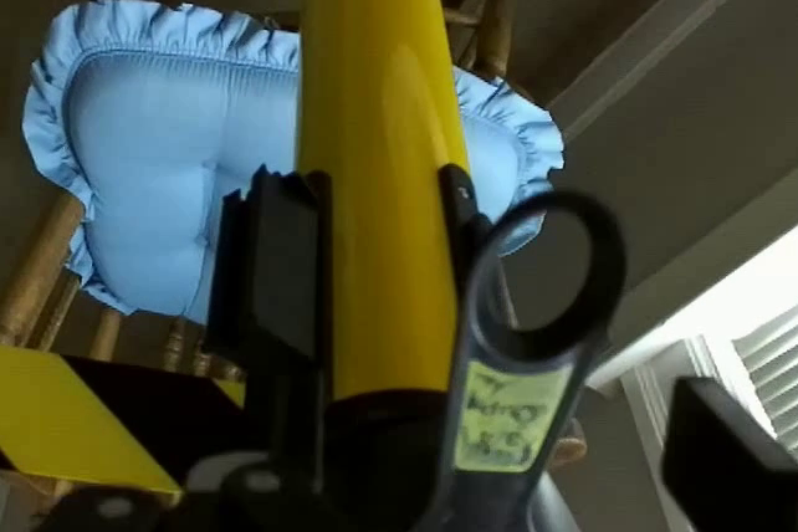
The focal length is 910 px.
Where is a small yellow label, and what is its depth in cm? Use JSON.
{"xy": [513, 398], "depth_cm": 15.4}
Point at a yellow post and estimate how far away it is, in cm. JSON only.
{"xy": [382, 122], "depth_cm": 29.7}
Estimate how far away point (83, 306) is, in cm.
108.8
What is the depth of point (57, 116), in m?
0.832
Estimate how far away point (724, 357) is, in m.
0.927
